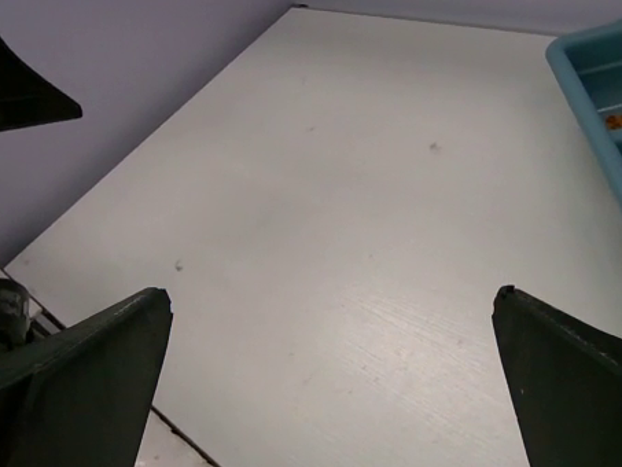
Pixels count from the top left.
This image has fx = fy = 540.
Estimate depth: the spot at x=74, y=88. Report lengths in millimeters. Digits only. 851
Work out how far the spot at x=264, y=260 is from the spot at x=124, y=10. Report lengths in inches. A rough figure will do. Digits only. 20
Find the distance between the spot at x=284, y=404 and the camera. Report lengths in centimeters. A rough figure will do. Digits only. 52
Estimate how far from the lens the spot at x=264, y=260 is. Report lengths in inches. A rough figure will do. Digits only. 26
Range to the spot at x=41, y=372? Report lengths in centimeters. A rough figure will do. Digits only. 9
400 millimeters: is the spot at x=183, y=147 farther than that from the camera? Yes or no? yes
